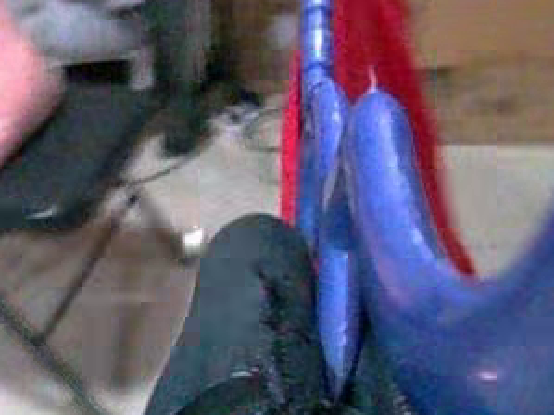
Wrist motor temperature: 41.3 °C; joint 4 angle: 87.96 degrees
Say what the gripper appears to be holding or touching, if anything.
It seems to touch a long, shiny balloon-like object
is the camera less than 15 in away from the folding chair at (2, 180)
no
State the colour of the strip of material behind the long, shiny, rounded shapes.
The strip of material is red.
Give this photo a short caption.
Shiny blue balloon-like shapes beside a dark rounded finger
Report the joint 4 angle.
87.96 degrees
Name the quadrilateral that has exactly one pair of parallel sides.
A trapezoid (trapezium in British English)
